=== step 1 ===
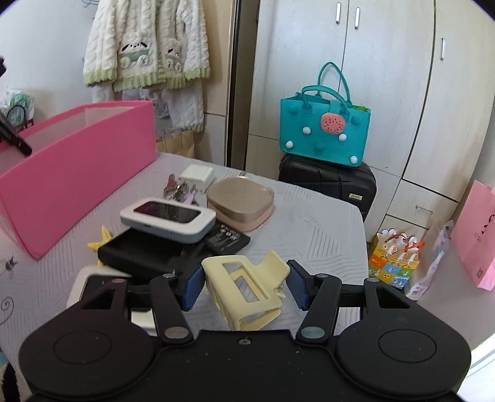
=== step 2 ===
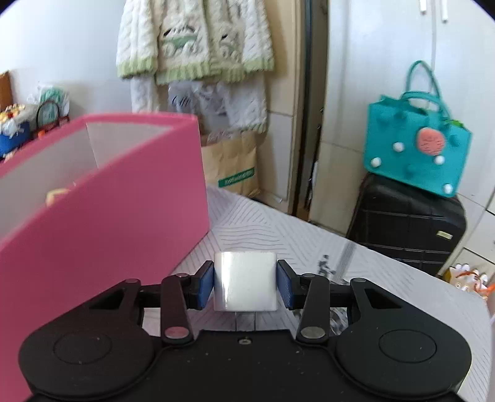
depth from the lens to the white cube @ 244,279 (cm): 12
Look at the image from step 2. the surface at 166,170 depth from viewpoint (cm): 15
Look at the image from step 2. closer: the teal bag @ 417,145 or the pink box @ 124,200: pink box
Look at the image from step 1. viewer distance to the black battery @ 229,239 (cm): 24
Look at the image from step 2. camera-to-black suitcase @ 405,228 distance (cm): 52
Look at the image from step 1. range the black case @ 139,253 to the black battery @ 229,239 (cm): 9
